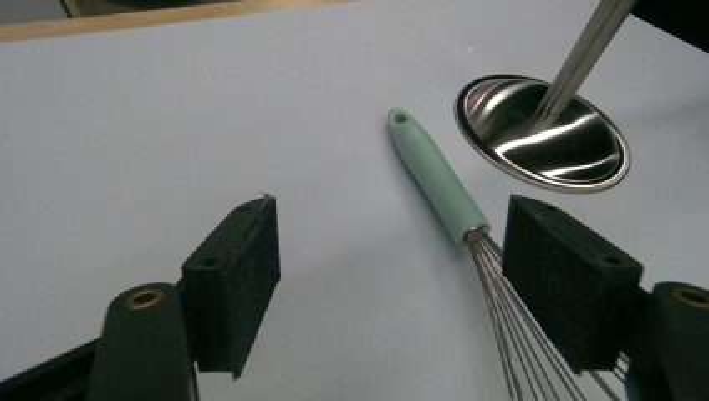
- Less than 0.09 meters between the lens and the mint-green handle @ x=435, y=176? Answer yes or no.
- no
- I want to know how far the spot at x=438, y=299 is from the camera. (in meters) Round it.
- approx. 0.20 meters
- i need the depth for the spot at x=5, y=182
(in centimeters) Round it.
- approx. 22 centimeters
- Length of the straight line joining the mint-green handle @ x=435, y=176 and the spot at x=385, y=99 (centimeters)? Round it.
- approx. 11 centimeters
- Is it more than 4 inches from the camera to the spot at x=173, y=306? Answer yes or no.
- no
